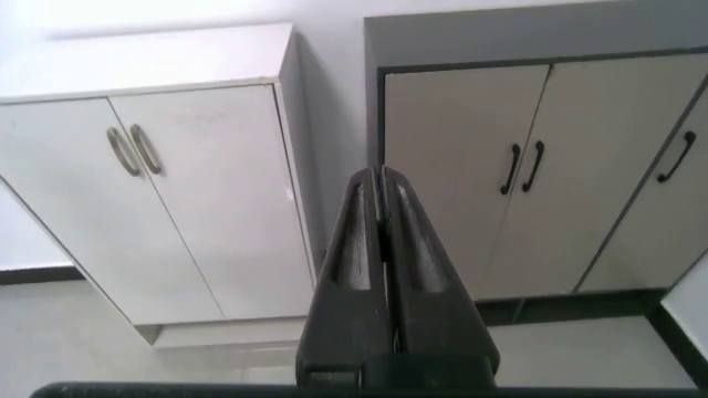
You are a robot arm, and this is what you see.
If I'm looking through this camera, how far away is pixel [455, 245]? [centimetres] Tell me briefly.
That's 99.9 cm.

